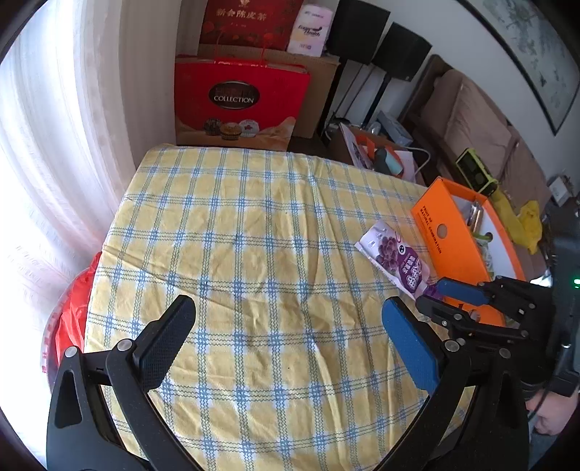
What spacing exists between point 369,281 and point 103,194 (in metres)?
0.346

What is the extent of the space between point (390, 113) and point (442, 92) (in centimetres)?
30.6

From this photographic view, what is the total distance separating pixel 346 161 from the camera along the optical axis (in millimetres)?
598

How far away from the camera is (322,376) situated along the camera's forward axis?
153 mm

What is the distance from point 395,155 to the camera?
0.689 m

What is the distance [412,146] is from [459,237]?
751mm

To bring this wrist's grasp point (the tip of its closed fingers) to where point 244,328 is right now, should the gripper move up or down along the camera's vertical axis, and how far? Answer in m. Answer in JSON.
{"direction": "down", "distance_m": 0.040}

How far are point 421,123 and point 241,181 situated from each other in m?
0.907

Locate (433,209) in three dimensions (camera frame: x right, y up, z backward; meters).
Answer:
(0.195, 0.033, -0.255)

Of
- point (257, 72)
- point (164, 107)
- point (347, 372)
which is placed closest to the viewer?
point (347, 372)

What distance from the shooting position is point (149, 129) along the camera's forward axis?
0.909 feet

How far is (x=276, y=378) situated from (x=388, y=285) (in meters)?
0.148

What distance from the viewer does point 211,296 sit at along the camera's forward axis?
172 millimetres

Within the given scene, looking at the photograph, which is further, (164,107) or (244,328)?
(164,107)

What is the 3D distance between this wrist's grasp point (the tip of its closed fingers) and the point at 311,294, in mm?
71

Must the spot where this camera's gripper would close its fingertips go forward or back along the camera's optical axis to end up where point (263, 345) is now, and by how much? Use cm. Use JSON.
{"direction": "forward", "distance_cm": 2.8}

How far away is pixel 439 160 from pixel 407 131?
0.283 metres

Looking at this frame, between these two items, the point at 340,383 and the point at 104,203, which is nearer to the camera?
the point at 340,383

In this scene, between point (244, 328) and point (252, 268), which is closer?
point (244, 328)

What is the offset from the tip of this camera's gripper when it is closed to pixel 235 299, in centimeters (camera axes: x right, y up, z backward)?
(-4.3, -2.0, -4.6)

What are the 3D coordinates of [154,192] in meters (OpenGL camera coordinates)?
(-0.150, 0.047, -0.216)

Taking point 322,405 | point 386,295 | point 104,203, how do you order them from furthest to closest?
point 104,203
point 386,295
point 322,405

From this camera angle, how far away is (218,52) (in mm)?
382

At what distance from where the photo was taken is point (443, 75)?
2.092ft

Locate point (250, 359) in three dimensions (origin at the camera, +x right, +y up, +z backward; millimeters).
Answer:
(-29, -96, -151)

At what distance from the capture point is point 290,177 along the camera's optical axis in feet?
0.879

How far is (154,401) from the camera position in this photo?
11.1 centimetres
